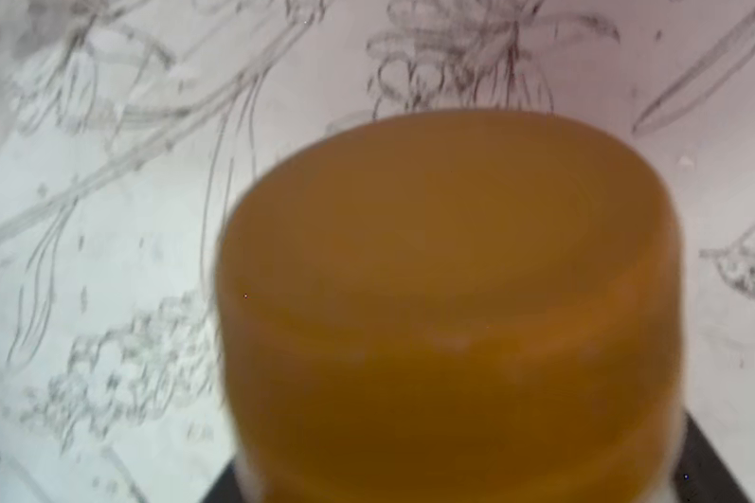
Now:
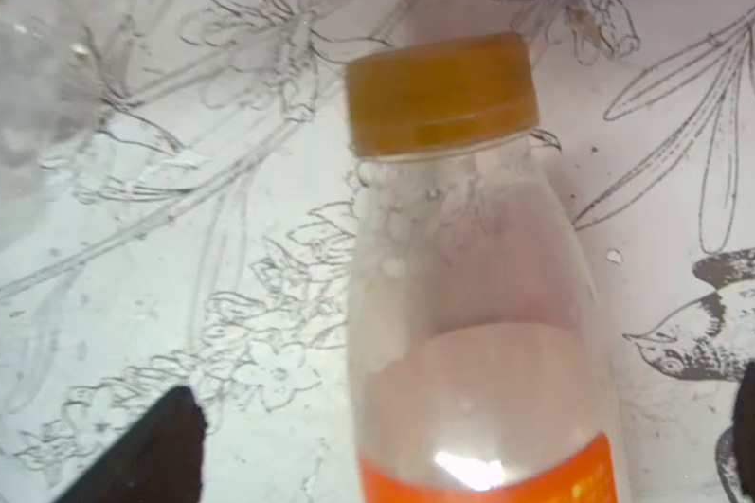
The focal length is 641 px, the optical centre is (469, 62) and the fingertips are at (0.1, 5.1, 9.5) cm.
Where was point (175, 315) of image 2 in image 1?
[183, 255]
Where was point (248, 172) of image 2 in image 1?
[253, 86]
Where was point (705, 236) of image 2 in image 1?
out of view
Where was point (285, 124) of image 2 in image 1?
[291, 26]
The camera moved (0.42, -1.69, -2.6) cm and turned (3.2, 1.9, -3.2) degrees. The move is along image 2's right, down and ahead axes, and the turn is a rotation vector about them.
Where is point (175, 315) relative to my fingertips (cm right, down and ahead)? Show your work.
Same point in image 1: (183, 255)
Lens distortion: small
Without the rotation = (183, 255) rotated by (-3.2, -1.9, 3.2) degrees = (140, 281)
Parallax in x = 140 - 175 = -35 px
Pixels from centre = 140 - 469 = -329 px
Depth = (focal length * move right - pixels from centre * move ahead) / parallax = (641 * 0.42 - (-329) * (-2.6)) / (-35) = (269.22 - 855.4) / (-35) = -586.18 / (-35) = 16.7 cm
Right of the camera ~ -7.7 cm
Down from the camera ~ 6.2 cm
Offset = (right, down, depth) - fingertips = (-7.7, 6.2, 16.7) - (0.1, 5.1, 9.5) = (-7.8, 1.1, 7.2) cm
Would the fingertips close on that exact spot? no
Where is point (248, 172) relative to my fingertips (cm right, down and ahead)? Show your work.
Same point in image 1: (253, 86)
Lens distortion: small, but non-square pixels can throw off triangulation
Estimated depth ~ 16.8 cm
Right of the camera ~ -5.8 cm
Down from the camera ~ 2.7 cm
Offset = (right, down, depth) - fingertips = (-5.8, 2.7, 16.8) - (0.1, 5.1, 9.5) = (-5.9, -2.4, 7.3) cm
Would the fingertips close on that exact spot? no
